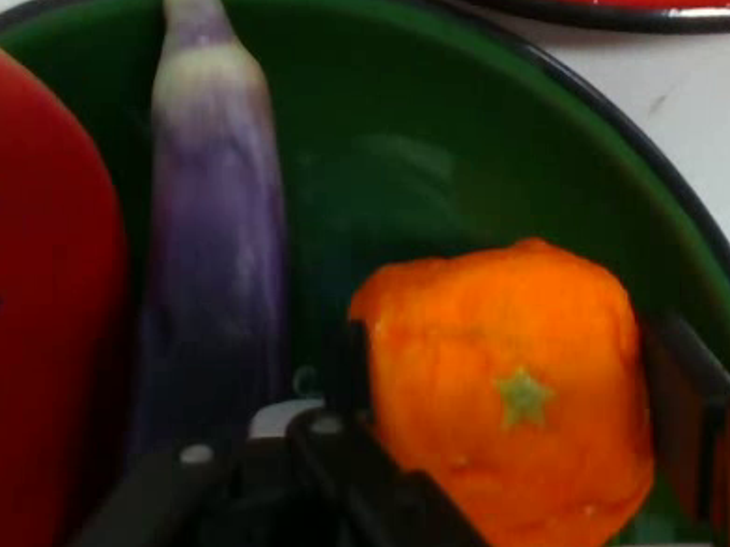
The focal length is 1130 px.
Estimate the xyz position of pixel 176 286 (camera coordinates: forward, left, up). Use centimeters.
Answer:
(20.0, 3.4, -0.2)

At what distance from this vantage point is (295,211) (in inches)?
9.34

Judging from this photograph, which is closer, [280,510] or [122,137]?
[280,510]

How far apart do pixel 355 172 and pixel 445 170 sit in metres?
0.019

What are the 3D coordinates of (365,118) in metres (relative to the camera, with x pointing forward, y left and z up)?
(0.233, 0.000, 0.032)

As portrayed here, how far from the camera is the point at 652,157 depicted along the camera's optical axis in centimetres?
21.7

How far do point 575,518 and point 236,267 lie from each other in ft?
0.233

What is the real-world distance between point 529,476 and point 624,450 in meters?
0.016

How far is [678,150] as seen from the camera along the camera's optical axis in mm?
242

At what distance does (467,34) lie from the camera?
22.0cm

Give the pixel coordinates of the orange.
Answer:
(508, 415)

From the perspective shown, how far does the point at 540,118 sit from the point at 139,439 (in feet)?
0.322

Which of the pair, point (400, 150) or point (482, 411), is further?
point (400, 150)

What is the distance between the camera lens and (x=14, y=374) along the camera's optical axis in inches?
7.09

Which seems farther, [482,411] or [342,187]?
[342,187]

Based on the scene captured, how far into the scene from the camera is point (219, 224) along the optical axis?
19.9cm

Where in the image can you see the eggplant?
(213, 266)

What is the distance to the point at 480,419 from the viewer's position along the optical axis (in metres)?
0.179

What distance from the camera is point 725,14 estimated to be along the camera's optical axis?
8.74 inches
